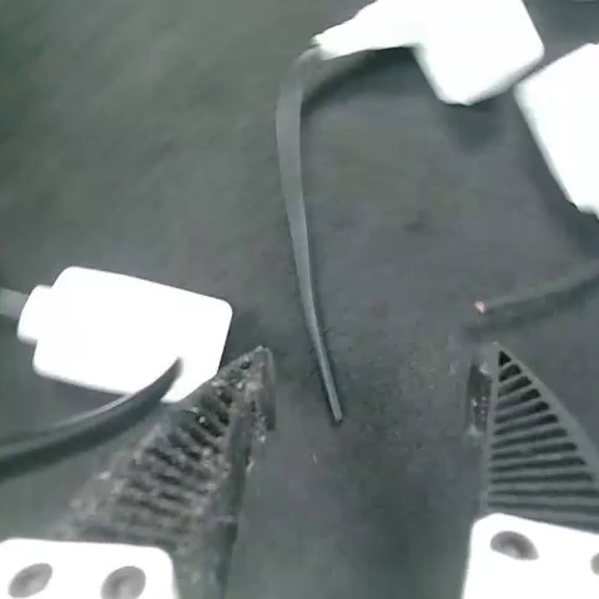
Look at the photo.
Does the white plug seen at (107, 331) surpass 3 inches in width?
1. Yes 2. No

2

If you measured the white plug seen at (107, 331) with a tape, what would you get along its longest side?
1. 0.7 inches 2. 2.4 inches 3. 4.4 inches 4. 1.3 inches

2

